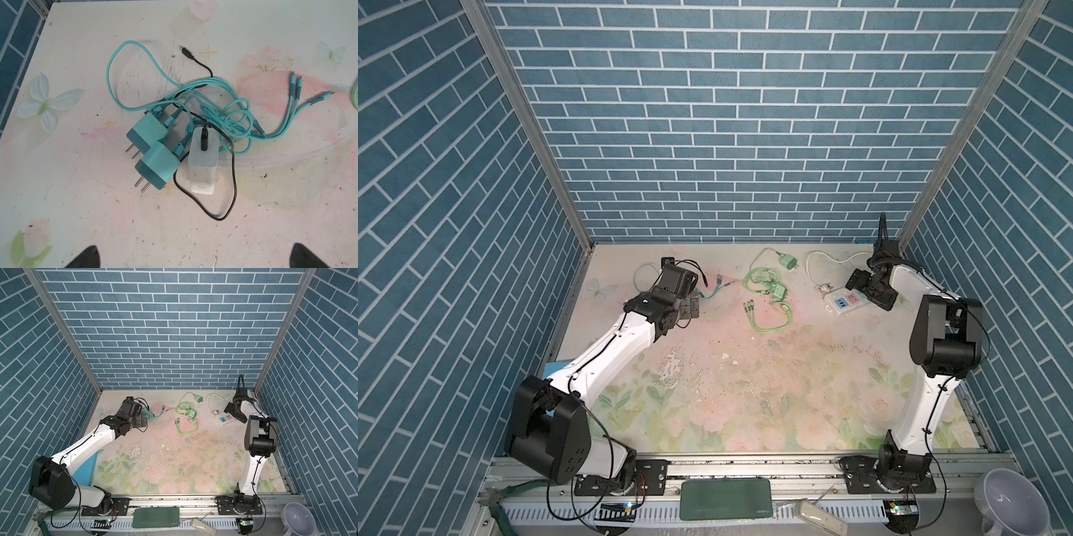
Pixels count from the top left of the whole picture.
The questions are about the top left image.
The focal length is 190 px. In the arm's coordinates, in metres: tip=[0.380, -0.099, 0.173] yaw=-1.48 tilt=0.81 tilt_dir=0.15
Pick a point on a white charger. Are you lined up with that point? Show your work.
White charger: pixel (202, 166)
Where the gripper would land if it went straight down: (199, 229)
Offset right in the picture ≈ 0.006 m
Offset up in the picture ≈ 0.061 m
Picture right, in the arm's axes = (cos(yaw), sin(yaw)) = (cos(-1.48), sin(-1.48)) = (0.091, -0.996)
Picture up, in the arm's axes = (-sin(yaw), cos(yaw)) = (0.996, 0.091)
Move = offset right · picture right + offset up · picture up = 0.006 · (0.091, -0.996) + 0.061 · (0.996, 0.091) = (0.061, 0.000) m
Target = tip + move = (0.380, -0.099) + (0.061, 0.000) = (0.441, -0.099) m
Distance to move = √(0.061² + 0.000²) = 0.061 m
Lined up (within 0.02 m)? 0.061 ≥ 0.02, so no
